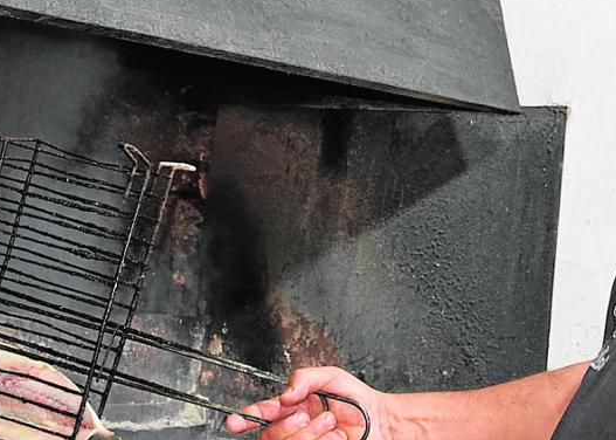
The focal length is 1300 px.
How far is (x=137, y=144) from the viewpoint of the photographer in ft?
12.4

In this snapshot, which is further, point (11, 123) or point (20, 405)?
point (11, 123)

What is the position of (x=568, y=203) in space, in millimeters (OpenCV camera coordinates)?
(726, -47, 3590)

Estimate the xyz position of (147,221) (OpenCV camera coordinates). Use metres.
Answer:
(-0.45, 0.00, 3.70)

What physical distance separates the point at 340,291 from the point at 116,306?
0.76 metres

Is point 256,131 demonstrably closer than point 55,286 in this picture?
No

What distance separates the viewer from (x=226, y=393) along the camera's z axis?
3995mm

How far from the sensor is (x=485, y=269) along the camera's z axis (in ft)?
12.0

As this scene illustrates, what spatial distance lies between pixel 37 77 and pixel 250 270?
33.4 inches

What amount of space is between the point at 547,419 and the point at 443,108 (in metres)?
1.49

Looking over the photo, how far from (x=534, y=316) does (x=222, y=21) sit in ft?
4.81

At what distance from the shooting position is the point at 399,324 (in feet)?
12.2

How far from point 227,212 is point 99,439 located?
134 centimetres

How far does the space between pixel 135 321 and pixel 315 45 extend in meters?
1.33

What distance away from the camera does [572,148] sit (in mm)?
3600

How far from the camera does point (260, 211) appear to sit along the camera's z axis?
12.8ft

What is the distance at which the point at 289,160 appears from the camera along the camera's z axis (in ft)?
12.6

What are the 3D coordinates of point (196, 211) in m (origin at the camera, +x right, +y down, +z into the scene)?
(-0.33, -0.03, 3.95)

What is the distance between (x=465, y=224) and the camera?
3663 millimetres

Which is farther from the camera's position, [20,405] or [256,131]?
[256,131]

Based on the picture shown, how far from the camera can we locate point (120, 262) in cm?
257
